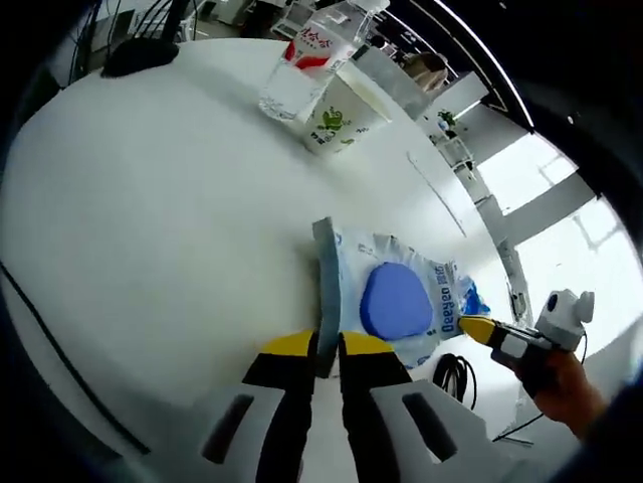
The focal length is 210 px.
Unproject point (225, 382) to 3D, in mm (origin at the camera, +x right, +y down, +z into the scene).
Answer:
(-54, 75, 84)

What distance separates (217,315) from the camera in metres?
0.099

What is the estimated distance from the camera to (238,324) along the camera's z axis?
0.104m

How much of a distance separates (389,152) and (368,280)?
285 mm

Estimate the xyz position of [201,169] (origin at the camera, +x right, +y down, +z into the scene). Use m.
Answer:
(-0.089, -0.049, 0.124)

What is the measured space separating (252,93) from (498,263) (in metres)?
1.372

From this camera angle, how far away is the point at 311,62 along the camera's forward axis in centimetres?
13.8

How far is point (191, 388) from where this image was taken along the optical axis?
7.1cm

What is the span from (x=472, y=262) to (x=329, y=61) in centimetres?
54.6

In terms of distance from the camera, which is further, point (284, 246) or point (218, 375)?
point (284, 246)

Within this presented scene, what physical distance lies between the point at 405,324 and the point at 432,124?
3.570 m

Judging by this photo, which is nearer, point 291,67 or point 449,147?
point 291,67

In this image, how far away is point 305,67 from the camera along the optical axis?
0.466 feet

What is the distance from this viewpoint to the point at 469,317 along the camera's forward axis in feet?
0.654

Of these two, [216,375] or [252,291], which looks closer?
[216,375]

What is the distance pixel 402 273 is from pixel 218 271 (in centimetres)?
15.7

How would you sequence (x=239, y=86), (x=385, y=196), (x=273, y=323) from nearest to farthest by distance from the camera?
(x=273, y=323) < (x=239, y=86) < (x=385, y=196)

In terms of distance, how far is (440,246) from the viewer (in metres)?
0.333

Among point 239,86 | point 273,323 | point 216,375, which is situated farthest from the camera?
point 239,86

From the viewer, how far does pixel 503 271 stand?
1.067m

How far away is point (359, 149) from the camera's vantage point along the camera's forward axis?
0.283 meters

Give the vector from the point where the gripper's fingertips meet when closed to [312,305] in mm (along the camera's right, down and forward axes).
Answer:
(-7, -7, 13)

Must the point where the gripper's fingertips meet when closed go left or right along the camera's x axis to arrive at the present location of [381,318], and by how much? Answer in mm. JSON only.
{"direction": "right", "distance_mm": 44}

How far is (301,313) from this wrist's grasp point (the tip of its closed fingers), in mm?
16

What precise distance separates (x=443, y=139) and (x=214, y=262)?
3.584 m

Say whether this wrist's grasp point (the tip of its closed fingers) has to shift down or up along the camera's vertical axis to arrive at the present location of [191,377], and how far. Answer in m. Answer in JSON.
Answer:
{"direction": "down", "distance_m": 0.019}

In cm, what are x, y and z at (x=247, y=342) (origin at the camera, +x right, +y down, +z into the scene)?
(-4.4, 5.7, 10.2)
